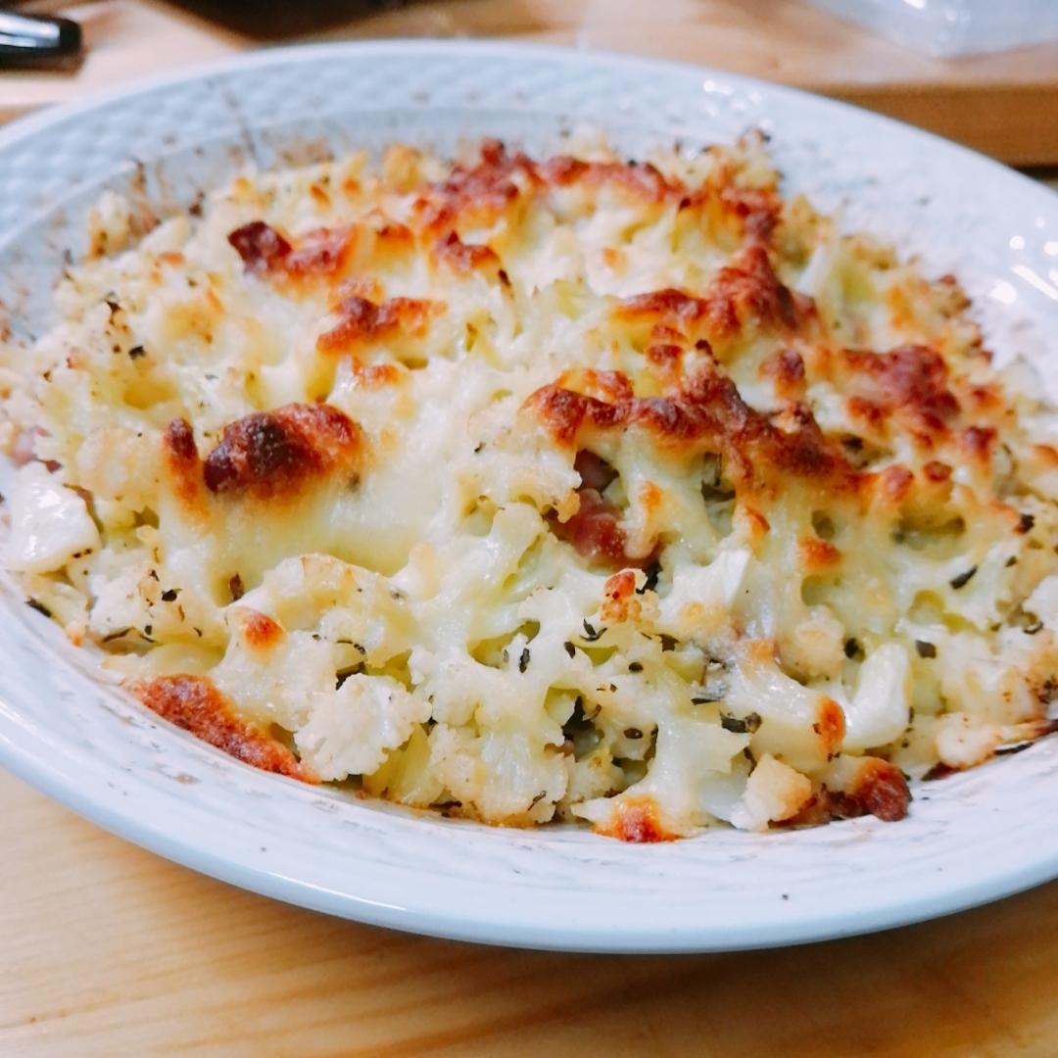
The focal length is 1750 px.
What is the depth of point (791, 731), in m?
0.366
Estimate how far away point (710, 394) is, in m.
0.405
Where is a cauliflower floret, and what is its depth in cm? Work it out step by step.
Location: (358, 726)
Endpoints: (302, 756), (421, 697)
Size in pixels = √((421 − 302)² + (756 − 697)²) = 133 px
Actual size ≈ 2.7 cm
Depth = focal length × actual size / size in pixels = 1750 × 2.7 / 133 = 35.5 cm
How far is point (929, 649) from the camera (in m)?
0.395
